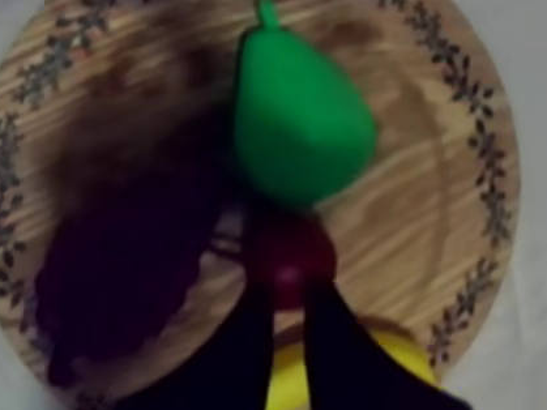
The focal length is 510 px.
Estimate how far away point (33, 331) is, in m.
0.231
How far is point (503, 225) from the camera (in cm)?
28.8
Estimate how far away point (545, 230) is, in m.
0.316
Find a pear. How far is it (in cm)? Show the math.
Location: (306, 128)
Endpoints: (237, 69), (353, 181)
Size in pixels = sqrt((353 - 237)^2 + (181 - 69)^2) = 161 px
Physical size ≈ 7.1 cm
Depth = focal length * physical size / size in pixels = 510 * 7.1 / 161 = 22.5 cm
